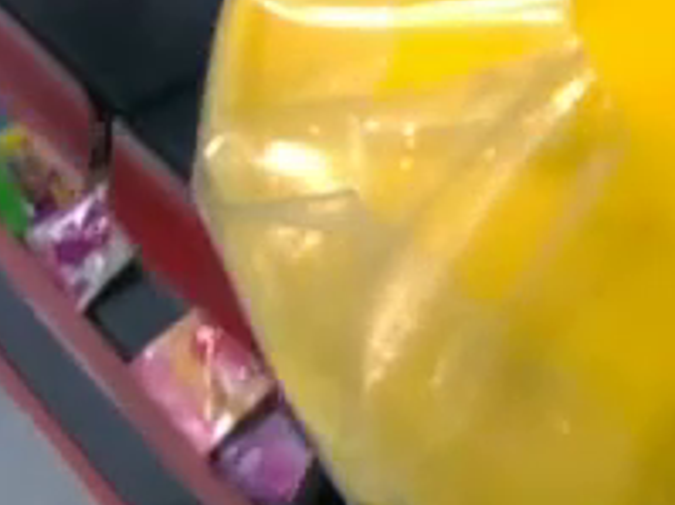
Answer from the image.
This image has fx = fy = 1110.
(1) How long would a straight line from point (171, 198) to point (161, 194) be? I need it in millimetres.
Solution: 8
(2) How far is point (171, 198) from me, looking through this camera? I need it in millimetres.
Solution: 475
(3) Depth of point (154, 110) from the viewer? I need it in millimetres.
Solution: 509
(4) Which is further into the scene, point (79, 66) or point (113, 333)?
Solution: point (113, 333)
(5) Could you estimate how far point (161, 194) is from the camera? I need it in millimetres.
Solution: 481
